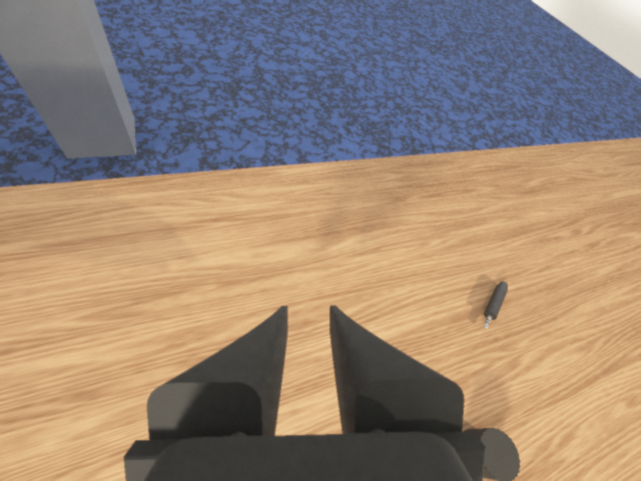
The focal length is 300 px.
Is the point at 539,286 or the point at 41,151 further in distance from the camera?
the point at 41,151

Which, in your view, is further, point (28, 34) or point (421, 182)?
point (28, 34)

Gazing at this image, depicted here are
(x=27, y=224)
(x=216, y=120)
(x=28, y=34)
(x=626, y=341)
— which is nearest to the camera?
(x=27, y=224)

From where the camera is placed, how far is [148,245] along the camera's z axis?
228mm

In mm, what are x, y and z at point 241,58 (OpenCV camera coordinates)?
(-467, -1080, 1770)

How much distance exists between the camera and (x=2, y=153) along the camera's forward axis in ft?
3.578

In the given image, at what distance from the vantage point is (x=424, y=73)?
7.159ft

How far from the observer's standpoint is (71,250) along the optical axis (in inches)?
8.42

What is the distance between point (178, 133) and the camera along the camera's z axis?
4.374 ft

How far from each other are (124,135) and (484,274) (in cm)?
130.9

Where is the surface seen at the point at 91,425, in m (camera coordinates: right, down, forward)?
(-0.127, 0.102, 0.165)

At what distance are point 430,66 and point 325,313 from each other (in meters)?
2.598

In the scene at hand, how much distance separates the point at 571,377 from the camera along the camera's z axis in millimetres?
246

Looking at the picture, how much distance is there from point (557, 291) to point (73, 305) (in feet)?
1.336

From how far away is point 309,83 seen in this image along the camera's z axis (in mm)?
1783

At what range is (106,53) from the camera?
39.63 inches

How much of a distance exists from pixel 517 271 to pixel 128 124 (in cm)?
137.5
